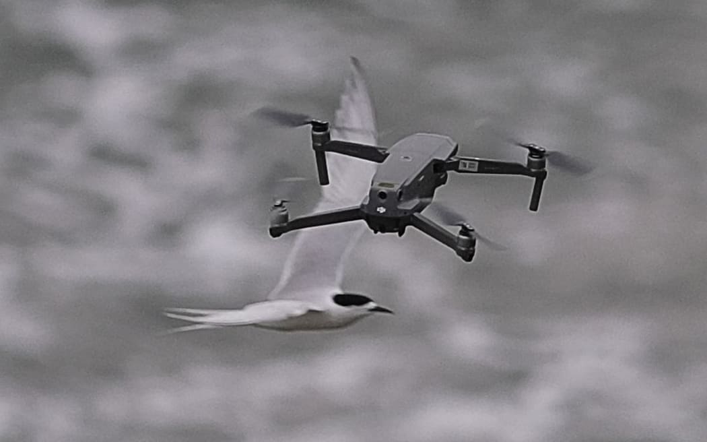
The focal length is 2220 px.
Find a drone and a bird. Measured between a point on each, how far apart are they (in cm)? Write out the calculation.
Drone: pixel (408, 181), depth ≈ 292.5 cm
Bird: pixel (316, 245), depth ≈ 320.6 cm
Offset across the image ≈ 15.4 cm
Depth offset = 320.6 − 292.5 = 28.1 cm
Straight-line distance = √(offset across the image² + depth offset²) = √(15.4² + 28.1²) = 32.0 cm
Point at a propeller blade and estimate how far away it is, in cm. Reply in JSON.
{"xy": [297, 118], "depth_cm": 306.9}
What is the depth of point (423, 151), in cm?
301.6
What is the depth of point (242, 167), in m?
3.44
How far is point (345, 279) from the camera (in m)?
3.15
